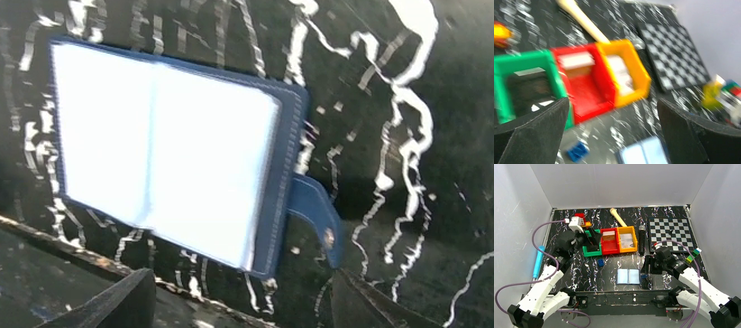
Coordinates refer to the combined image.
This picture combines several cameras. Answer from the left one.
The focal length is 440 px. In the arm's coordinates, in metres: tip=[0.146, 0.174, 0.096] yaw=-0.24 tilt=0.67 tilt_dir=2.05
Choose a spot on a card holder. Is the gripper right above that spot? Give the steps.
Card holder: at (167, 162)
Going straight down, the gripper lands at: (312, 215)
Error right in the picture ≈ -0.084 m
Error up in the picture ≈ 0.015 m
Picture right, in the arm's axes = (cos(yaw), sin(yaw)) = (cos(-0.24), sin(-0.24)) = (0.971, -0.238)
Picture up, in the arm's axes = (-sin(yaw), cos(yaw)) = (0.238, 0.971)
Move = error right × picture right + error up × picture up = -0.084 × (0.971, -0.238) + 0.015 × (0.238, 0.971) = (-0.078, 0.035) m
New position = tip + move = (0.146, 0.174) + (-0.078, 0.035) = (0.068, 0.209) m
Distance to move = √((-0.078)² + 0.035²) = 0.085 m
Lined up (within 0.02 m)? 0.085 ≥ 0.02, so no
